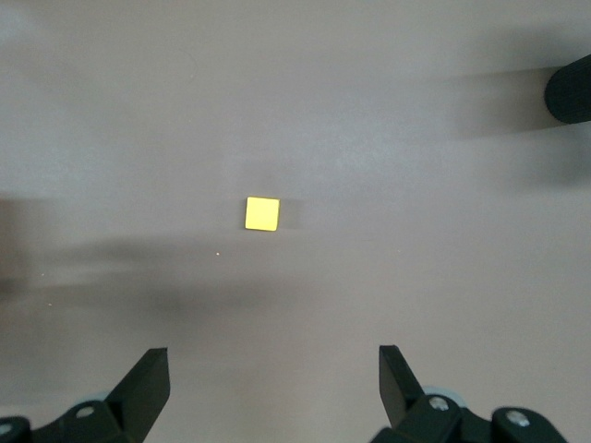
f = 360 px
> How distant is the block at (x=263, y=212) from the gripper fingertips? Reply in plain English.
About 0.391 m from the block at (x=263, y=212).
